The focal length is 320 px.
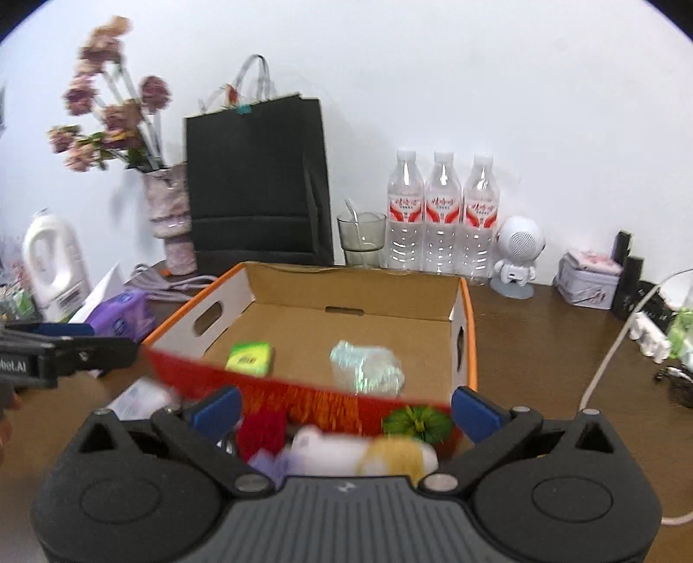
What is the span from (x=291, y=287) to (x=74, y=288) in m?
0.415

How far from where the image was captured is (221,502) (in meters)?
0.048

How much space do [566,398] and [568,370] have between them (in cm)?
5.4

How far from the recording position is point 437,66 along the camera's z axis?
0.405 metres

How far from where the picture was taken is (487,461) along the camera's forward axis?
2.45 inches

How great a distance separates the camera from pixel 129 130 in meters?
0.409

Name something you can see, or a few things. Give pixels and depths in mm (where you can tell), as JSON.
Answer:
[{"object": "crumpled clear plastic bag", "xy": [365, 369]}, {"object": "white pack", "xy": [139, 396], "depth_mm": 269}, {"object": "open cardboard box", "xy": [355, 281], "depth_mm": 445}, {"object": "green tissue pack", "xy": [249, 358], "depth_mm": 353}, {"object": "power strip", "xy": [650, 337]}]

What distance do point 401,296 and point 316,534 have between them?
407mm

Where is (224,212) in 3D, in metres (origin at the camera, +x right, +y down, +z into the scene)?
(-0.221, -0.178, 0.526)

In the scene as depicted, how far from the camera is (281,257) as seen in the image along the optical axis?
1.774 feet

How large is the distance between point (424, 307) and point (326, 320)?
13.8cm

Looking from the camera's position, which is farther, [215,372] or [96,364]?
[215,372]

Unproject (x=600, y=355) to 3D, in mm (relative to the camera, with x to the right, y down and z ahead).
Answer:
(356, 62, 349)

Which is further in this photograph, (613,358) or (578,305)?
(578,305)

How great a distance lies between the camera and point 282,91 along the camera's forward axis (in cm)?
49.2

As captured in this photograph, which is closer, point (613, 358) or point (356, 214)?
point (613, 358)

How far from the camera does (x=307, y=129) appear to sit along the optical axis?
17.31 inches

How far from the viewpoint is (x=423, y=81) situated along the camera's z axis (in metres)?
0.427
